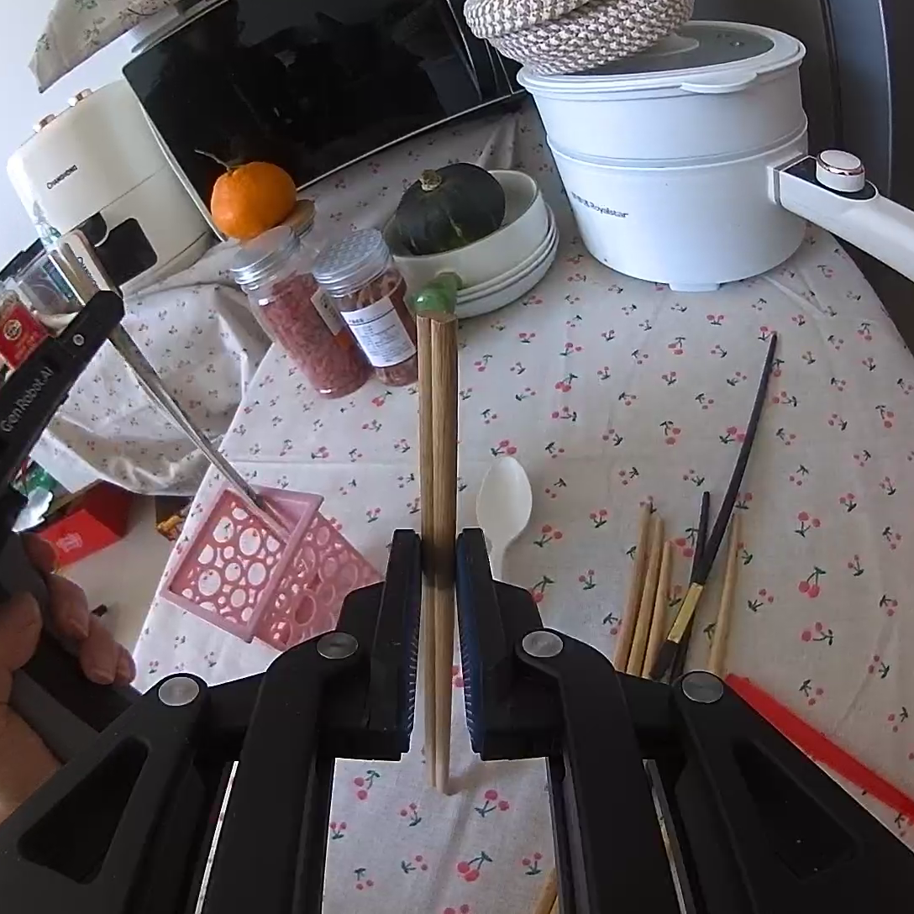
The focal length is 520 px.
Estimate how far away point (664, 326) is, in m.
0.359
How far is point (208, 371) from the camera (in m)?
0.646
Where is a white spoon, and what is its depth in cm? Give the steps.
Pixel: (505, 491)
Endpoints: (476, 517), (529, 517)
Span in the image = 529 - 476 = 53 px
Actual span ~ 3.2 cm
Distance from the camera = focal length * actual span / span in the image = 520 * 3.2 / 53 = 31.4 cm
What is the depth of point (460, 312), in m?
0.426
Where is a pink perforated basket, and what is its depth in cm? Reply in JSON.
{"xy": [249, 582], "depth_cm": 27.5}
